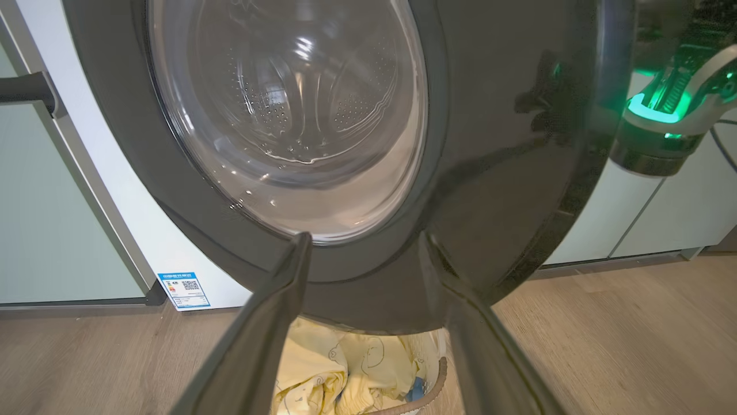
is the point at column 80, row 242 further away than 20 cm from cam yes
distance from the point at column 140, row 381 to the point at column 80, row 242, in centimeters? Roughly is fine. 27 cm
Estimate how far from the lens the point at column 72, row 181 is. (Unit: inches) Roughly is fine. 15 in
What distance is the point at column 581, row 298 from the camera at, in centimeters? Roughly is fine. 69 cm
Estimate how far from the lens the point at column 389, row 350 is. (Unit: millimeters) 486 mm
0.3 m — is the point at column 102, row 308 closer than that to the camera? no
